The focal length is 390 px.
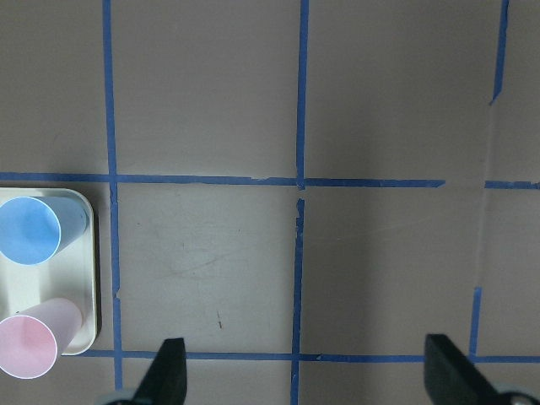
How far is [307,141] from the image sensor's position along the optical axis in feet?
1.626

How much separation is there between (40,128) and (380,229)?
453 mm

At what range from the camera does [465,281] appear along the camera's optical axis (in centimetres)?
52.0

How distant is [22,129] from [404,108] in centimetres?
48.2

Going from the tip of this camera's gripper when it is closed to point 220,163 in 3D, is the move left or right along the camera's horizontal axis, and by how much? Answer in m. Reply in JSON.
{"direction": "left", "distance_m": 0.078}

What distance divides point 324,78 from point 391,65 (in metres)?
0.085

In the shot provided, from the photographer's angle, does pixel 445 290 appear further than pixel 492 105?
Yes

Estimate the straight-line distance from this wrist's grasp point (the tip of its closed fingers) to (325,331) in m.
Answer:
0.391

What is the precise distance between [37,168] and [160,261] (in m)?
0.195

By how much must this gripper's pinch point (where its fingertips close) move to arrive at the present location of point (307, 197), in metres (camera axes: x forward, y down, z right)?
(0.345, -0.067, 0.033)

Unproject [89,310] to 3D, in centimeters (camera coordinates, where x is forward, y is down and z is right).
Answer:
(52.2, 14.3, -24.5)

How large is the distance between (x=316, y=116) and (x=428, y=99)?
141 millimetres

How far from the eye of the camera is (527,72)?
48.5 centimetres

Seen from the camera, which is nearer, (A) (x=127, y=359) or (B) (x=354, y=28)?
(B) (x=354, y=28)

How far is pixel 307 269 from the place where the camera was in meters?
0.518

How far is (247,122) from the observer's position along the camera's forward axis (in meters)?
0.492

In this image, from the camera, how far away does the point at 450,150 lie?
49.7 centimetres

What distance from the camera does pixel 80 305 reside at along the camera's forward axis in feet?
1.714

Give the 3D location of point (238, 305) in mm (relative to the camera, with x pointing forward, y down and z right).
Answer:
(524, 136, -46)

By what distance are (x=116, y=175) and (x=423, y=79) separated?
40.5 cm

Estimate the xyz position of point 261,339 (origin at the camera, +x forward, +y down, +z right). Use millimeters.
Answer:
(531, 184, -15)

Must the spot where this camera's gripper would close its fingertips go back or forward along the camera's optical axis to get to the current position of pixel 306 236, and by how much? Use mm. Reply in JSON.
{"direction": "forward", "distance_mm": 352}

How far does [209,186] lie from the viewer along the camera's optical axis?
50.3cm

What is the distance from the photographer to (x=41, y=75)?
484 mm

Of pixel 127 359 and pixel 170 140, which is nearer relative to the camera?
pixel 170 140
